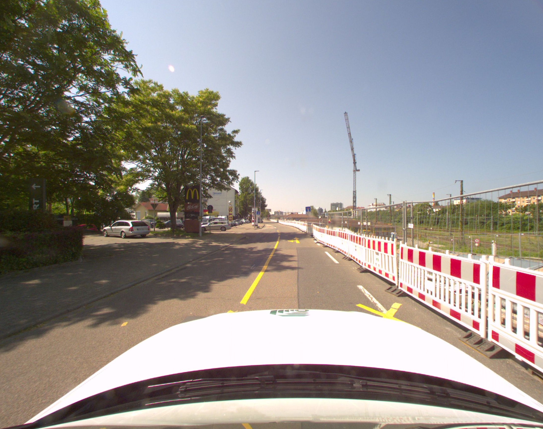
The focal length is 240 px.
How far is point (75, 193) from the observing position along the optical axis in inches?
430

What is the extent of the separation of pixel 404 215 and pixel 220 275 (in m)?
5.13

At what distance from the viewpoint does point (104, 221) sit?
81.3ft

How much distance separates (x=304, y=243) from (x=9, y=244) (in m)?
12.9

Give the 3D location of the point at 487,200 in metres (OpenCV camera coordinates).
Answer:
(2.94, -0.18, 3.08)

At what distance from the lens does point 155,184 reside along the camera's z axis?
816 inches

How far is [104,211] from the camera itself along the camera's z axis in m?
24.3

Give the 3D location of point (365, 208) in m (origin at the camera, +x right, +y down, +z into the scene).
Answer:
(3.43, -0.21, 8.51)

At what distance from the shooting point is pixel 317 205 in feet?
90.6

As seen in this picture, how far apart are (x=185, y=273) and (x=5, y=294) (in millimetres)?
3635

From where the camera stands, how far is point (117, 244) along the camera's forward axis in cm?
1530

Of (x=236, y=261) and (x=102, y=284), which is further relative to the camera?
(x=236, y=261)

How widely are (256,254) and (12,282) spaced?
24.6 ft

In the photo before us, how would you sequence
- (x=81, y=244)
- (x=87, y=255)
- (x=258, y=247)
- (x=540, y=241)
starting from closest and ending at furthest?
1. (x=81, y=244)
2. (x=87, y=255)
3. (x=258, y=247)
4. (x=540, y=241)

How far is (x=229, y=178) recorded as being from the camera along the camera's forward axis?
84.6 feet

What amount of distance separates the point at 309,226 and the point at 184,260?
15310mm

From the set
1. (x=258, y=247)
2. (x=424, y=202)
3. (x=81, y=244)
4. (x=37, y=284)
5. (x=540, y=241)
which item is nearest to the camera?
(x=424, y=202)

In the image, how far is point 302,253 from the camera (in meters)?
10.9

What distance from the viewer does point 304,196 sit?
2769 centimetres

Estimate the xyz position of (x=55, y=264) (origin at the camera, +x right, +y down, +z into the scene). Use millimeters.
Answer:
(-6777, 1560, 7973)

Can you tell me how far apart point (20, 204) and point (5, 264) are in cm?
851

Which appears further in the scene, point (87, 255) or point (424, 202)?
point (87, 255)

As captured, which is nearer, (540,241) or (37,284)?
(37,284)
